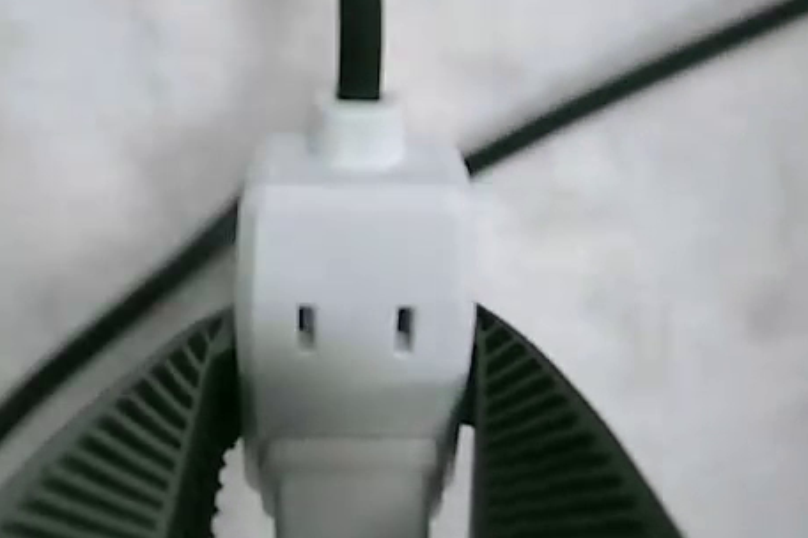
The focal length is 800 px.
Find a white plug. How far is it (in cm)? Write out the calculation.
Location: (351, 446)
Endpoints: (240, 357), (470, 357)
Span in the image = 470 − 240 = 230 px
Actual span ≈ 3.0 cm
Distance = focal length × actual span / span in the image = 800 × 3.0 / 230 = 10.4 cm
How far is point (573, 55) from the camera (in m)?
0.124
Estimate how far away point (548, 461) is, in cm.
9.3
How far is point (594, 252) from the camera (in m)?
0.134
